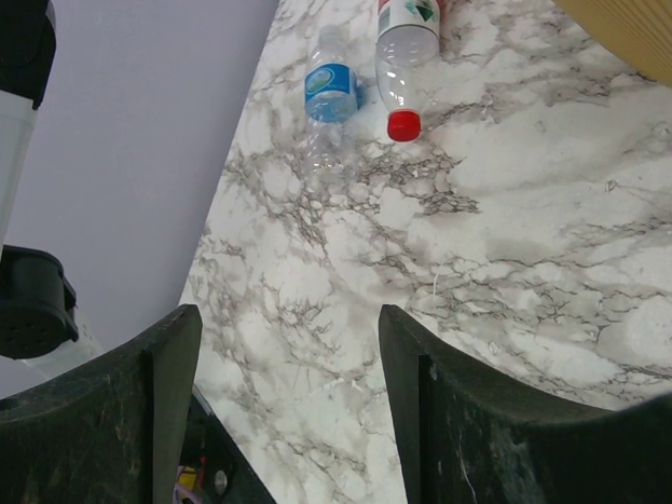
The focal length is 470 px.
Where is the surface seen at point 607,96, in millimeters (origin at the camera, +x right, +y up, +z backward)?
(200, 114, -354)

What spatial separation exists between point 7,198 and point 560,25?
465 millimetres

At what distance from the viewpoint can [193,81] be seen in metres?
0.814

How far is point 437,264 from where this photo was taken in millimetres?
436

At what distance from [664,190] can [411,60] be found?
10.56 inches

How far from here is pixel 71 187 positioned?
2.434ft

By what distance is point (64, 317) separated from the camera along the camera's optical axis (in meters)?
0.416

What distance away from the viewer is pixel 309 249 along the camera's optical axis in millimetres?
589

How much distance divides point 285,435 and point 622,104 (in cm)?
46.2

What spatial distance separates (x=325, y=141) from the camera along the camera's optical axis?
0.614 meters

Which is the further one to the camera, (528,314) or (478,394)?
(528,314)

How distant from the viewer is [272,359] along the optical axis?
0.596 meters

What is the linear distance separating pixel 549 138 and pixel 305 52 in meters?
0.445

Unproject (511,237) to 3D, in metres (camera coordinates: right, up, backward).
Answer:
(0.141, 0.011, -0.386)

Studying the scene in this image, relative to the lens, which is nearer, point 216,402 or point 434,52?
point 434,52

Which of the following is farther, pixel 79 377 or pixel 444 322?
pixel 444 322

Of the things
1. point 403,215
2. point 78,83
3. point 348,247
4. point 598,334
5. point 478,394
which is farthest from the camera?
point 78,83

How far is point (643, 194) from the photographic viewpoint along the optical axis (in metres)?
0.321

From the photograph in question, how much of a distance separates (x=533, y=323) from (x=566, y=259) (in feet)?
0.173

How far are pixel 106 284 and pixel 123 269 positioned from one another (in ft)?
0.129

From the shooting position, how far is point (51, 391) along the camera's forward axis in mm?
79

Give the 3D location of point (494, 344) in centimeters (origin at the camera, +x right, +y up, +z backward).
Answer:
(12.5, -7.3, -37.6)

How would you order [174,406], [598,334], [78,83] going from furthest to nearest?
[78,83], [598,334], [174,406]
